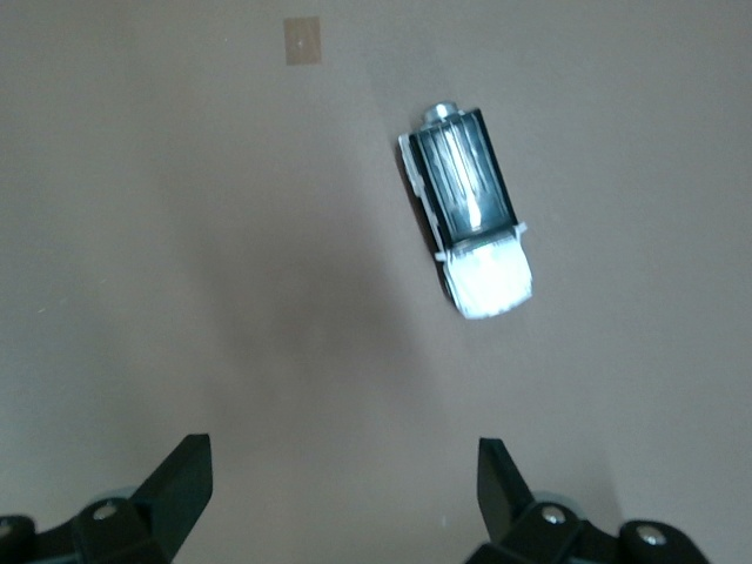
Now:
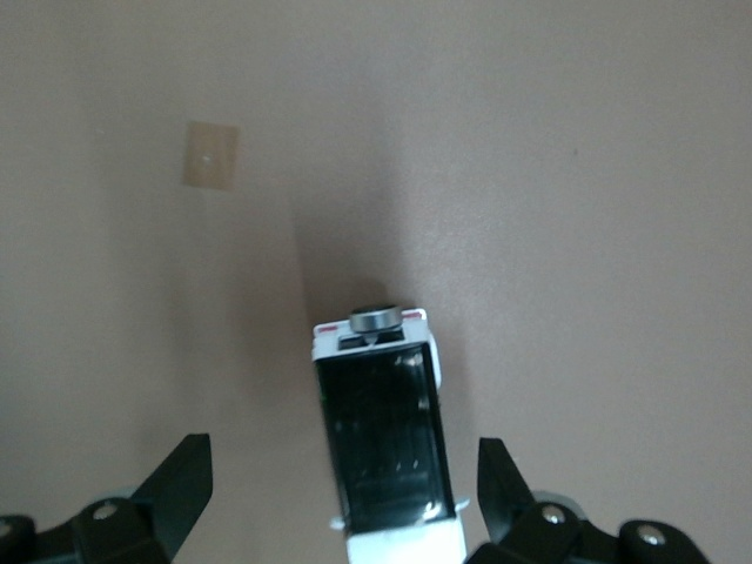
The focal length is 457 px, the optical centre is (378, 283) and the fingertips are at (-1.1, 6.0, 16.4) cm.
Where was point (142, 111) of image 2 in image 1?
[250, 18]
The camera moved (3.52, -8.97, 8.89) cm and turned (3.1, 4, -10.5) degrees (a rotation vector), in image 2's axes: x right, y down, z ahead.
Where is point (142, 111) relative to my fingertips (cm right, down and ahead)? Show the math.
Same point in image 1: (250, 18)
Lens distortion: small
Without the rotation = (250, 18) rotated by (-3.1, -4, 10.5) degrees = (268, 24)
Disparity in x = 268 − 142 = 126 px
Pixels from centre = 268 − 378 = -110 px
Depth = (focal length × move right − pixels from centre × move ahead) / disparity = (457 × 3.52 − (-110) × 8.89) / 126 = (1608.64 − (-977.9)) / 126 = 2586.54 / 126 = 20.5 cm
Right of the camera ≈ -10.7 cm
Down from the camera ≈ -7.9 cm
From the fingertips = (right, down, depth) − fingertips = (-10.7, -7.9, 20.5) − (-1.1, 6.0, 16.4) = (-9.6, -13.9, 4.1) cm
Between the fingers? no
